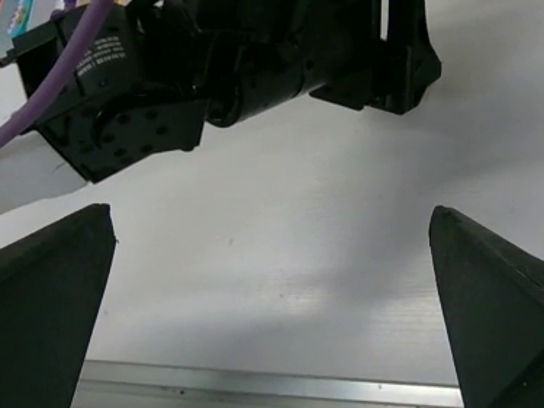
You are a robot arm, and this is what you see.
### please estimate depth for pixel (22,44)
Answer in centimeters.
27.7 cm from the camera.

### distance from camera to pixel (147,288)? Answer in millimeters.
Roughly 562 mm.

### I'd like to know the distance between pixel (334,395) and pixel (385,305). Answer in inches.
I'd say 3.1 in.

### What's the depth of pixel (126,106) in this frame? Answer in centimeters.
Approximately 26.4 cm.

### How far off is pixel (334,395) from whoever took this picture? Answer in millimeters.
It's roughly 441 mm from the lens.

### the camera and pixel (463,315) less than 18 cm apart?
Yes.

